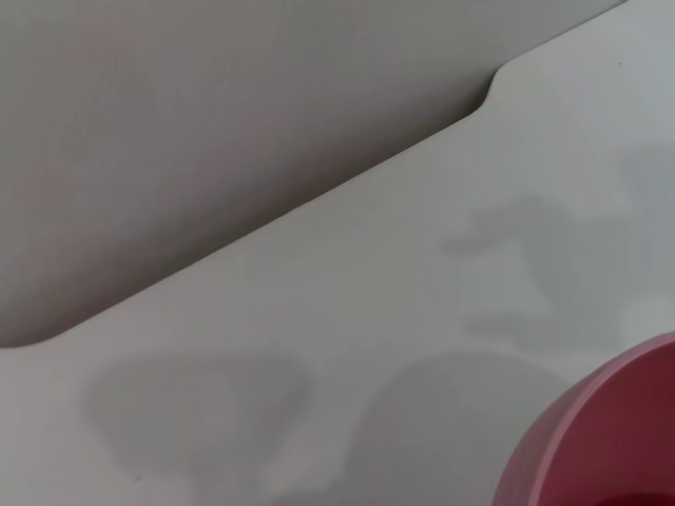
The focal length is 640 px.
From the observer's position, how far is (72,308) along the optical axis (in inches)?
14.31

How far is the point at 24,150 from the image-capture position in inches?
10.52

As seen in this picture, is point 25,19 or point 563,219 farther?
point 563,219

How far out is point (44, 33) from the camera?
0.774 ft

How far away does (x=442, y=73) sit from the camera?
421 mm

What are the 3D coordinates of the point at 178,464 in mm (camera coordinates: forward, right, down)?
(295, -69, 95)

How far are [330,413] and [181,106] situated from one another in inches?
6.40

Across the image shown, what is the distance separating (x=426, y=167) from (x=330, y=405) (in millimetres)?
170

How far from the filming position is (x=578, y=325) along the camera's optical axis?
347mm

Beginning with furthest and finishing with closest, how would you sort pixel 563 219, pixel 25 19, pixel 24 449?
pixel 563 219
pixel 24 449
pixel 25 19

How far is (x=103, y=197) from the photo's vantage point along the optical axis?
1.034 ft

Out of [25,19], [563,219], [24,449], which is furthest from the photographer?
[563,219]

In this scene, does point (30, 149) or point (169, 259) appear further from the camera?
point (169, 259)

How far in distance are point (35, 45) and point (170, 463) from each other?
0.605 feet

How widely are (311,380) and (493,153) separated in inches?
7.70

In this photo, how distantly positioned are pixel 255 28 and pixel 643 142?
274mm

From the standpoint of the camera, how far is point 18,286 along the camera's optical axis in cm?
32.4

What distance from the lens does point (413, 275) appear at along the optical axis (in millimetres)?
359

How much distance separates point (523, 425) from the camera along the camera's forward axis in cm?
31.4

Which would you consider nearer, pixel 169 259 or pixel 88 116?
pixel 88 116

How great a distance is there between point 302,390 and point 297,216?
109 millimetres

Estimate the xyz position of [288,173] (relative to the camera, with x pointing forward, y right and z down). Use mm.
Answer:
(396, -26, -51)

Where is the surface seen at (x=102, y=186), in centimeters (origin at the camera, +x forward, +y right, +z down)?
(30.9, -10.9, -3.3)
